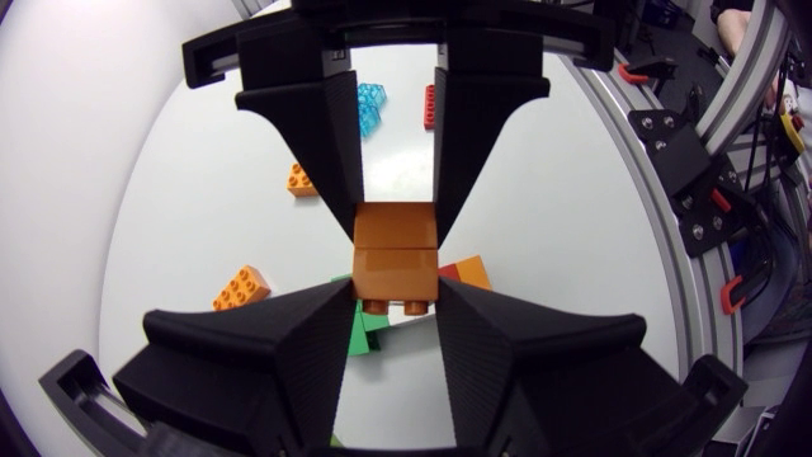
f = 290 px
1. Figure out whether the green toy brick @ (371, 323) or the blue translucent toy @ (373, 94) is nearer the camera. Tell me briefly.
The green toy brick, by the look of it.
